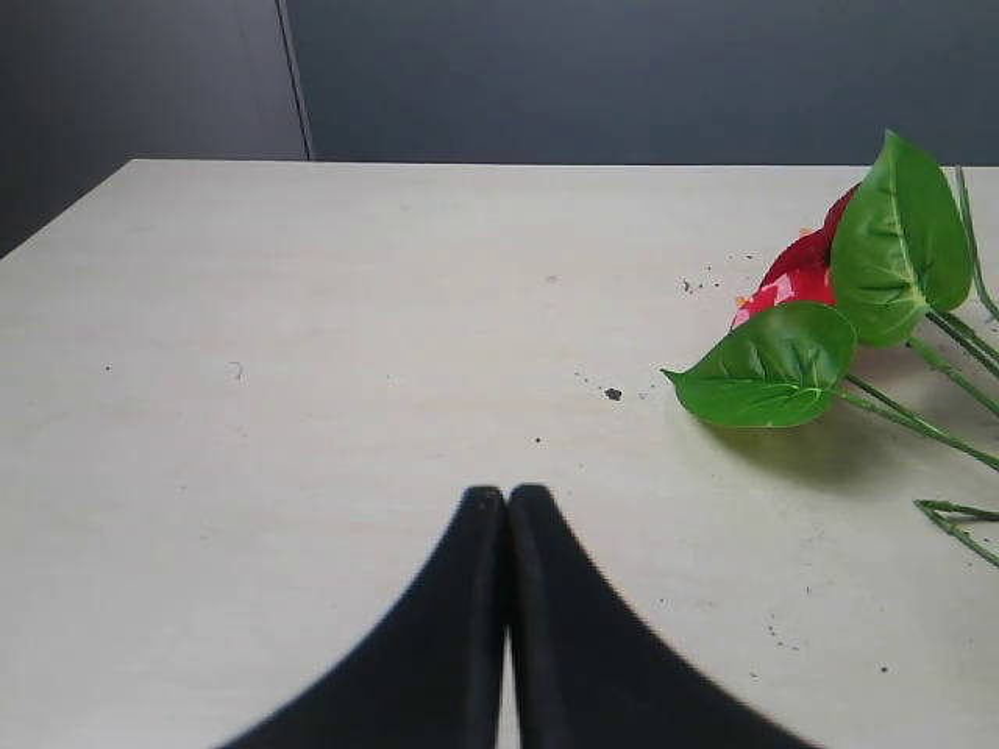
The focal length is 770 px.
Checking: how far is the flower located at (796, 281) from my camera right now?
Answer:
Approximately 38.0 centimetres.
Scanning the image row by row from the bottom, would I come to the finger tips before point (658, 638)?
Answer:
No.
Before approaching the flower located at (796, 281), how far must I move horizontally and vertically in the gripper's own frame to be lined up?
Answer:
Move the gripper 14.6 centimetres right and 3.5 centimetres down.
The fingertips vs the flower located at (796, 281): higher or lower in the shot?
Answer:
The fingertips are lower in the shot.
